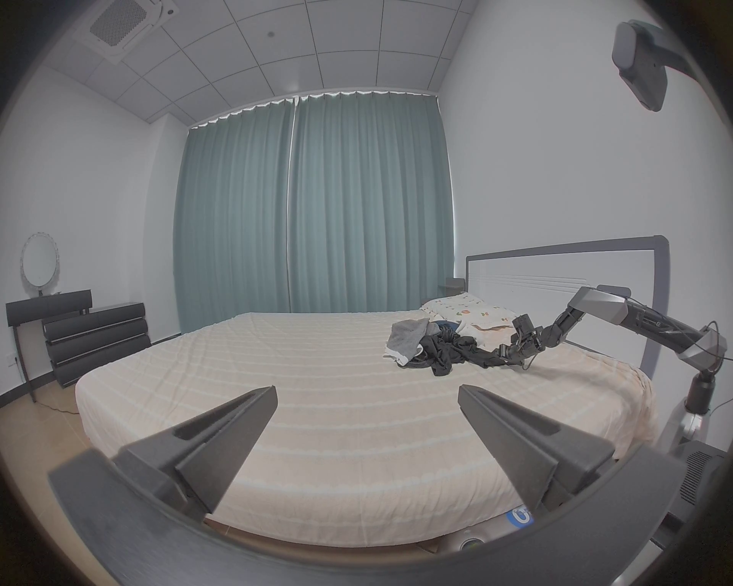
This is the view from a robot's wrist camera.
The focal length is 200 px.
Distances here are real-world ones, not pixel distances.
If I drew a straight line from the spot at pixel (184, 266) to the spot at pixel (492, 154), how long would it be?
Approx. 3.32 meters
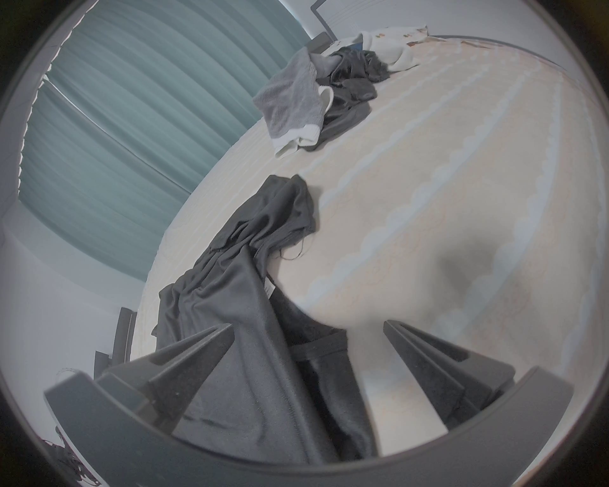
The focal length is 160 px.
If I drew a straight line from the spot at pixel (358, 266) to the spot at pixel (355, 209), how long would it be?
Approx. 0.05 meters
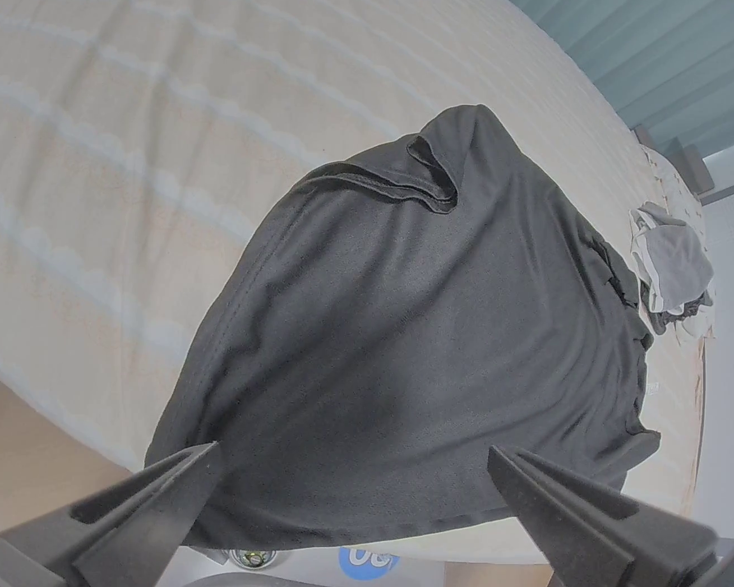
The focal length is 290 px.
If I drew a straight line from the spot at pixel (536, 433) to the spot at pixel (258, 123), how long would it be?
Approx. 0.34 meters
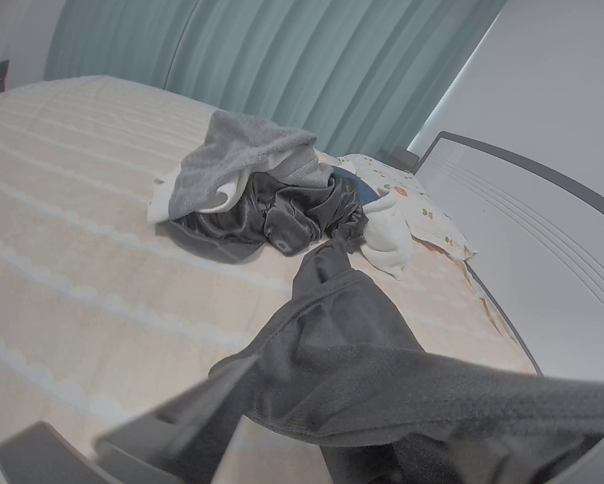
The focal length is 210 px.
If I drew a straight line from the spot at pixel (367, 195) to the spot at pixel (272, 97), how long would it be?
Approx. 1.24 meters
